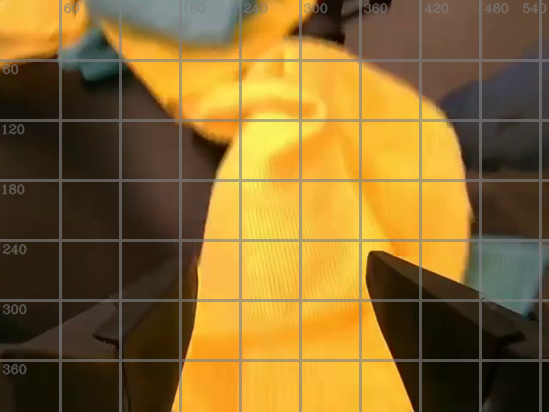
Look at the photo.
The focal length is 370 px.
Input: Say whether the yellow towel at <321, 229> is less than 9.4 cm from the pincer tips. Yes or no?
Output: yes
